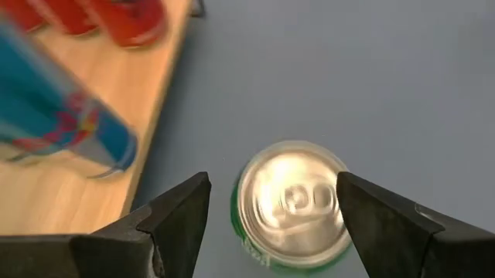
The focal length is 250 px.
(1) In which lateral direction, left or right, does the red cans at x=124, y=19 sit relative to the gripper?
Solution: left
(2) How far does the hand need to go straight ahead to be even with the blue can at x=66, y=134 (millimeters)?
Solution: approximately 32 mm
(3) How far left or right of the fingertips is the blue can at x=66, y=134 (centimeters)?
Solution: left: 11.1 cm
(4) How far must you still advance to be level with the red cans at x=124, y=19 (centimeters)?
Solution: approximately 14.2 cm
